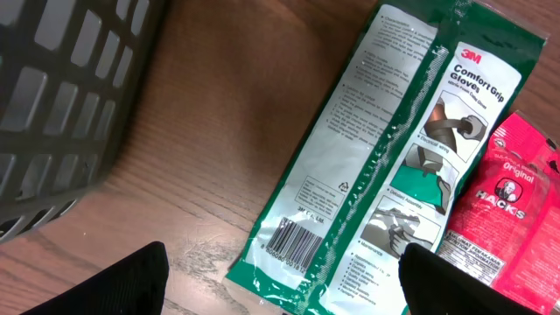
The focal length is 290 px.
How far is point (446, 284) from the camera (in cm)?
6.9
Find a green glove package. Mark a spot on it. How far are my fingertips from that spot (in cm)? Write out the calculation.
Where the fingertips would meet: at (276, 261), depth ≈ 9.5 cm
Green glove package: at (442, 61), depth ≈ 22.2 cm
Forward = object depth - fingertip depth = 22.2 - 9.5 = 12.7 cm
Right of the fingertips ≈ 12.9 cm
Down from the fingertips ≈ -11.2 cm
Distance = √(forward² + right² + down²) = √(12.7² + 12.9² + (-11.2)²) = 21.3 cm
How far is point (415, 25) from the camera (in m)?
0.227
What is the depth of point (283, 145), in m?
0.235
